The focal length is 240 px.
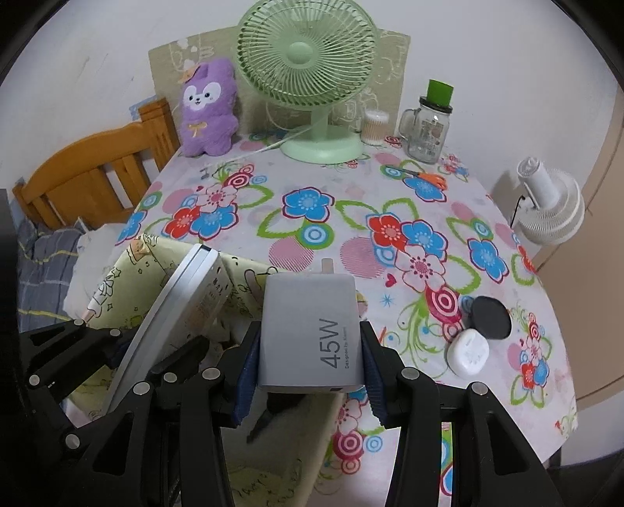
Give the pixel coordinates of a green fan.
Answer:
[308,59]

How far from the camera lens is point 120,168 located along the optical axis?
496 mm

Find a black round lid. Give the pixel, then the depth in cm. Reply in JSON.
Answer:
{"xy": [491, 312], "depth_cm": 22.3}

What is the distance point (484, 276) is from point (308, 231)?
0.260 m

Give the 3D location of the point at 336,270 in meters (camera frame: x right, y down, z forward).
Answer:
(0.030, 0.003, 0.279)

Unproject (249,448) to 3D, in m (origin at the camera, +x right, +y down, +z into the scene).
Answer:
(-0.052, 0.155, 0.158)

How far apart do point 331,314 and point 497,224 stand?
0.428 m

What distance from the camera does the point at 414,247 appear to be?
0.303m

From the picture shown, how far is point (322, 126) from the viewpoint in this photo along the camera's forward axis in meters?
0.421

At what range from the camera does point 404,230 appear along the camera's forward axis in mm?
321

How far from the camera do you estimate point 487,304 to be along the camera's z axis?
0.746ft

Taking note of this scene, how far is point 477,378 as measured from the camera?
0.195 meters

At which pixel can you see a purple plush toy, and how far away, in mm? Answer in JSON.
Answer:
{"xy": [209, 105], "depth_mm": 373}

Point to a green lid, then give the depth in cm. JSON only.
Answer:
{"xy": [440, 93], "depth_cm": 32.7}

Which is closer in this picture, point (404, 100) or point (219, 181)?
point (219, 181)

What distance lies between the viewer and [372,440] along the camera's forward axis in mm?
169

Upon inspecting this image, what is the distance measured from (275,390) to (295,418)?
0.342 feet

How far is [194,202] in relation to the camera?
35.6cm

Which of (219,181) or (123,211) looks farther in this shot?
(123,211)

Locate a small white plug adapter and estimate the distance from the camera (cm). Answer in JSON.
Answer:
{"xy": [468, 353], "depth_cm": 19.5}

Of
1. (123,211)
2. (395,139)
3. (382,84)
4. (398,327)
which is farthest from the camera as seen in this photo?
(123,211)

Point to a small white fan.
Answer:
[554,203]

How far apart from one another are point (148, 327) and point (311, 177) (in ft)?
1.161
